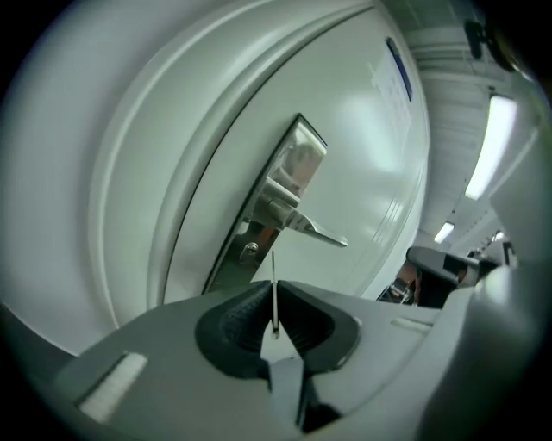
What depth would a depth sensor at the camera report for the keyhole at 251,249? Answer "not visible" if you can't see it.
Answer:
It's 18 cm away.
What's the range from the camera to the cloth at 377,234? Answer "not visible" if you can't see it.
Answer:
not visible
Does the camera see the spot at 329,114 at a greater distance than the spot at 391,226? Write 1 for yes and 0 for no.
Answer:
0
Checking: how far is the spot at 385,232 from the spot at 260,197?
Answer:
Close to 62 cm.
